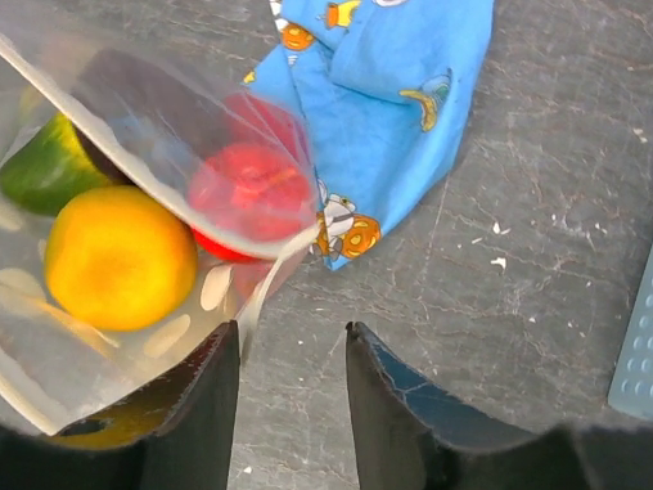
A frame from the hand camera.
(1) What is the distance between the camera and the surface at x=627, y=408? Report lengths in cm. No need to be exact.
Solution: ~32 centimeters
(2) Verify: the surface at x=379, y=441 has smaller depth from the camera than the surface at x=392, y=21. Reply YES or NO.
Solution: YES
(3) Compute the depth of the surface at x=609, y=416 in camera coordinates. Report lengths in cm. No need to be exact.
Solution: ~35 centimeters
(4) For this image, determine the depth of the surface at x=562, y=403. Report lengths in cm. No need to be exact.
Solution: ~35 centimeters
